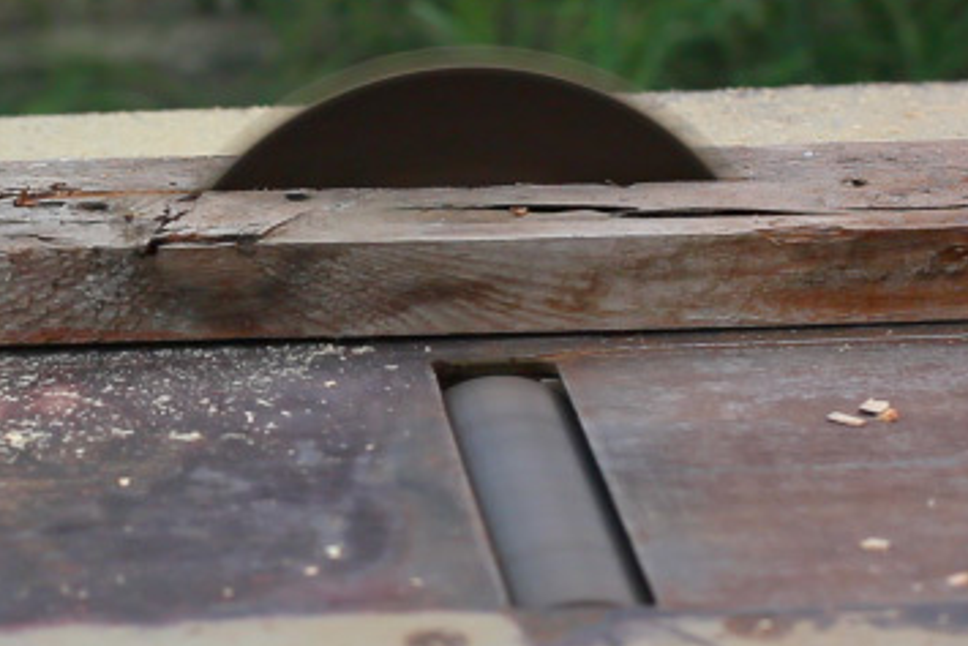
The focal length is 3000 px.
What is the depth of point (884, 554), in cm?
115.7
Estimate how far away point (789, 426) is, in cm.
126.0
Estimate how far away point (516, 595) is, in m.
1.142
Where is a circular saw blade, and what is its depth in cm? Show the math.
Position in the image: (464, 132)
Endpoints: (257, 137), (683, 132)
Size in the image = sqrt((683 - 257)**2 + (137 - 132)**2) = 426 px
Physical size ~ 20.5 cm
Depth = focal length * physical size / size in the image = 3000 * 20.5 / 426 = 144.4 cm
